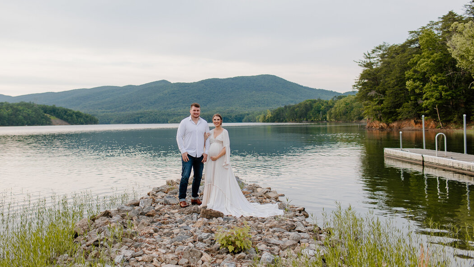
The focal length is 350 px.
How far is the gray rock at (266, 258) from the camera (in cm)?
655.9
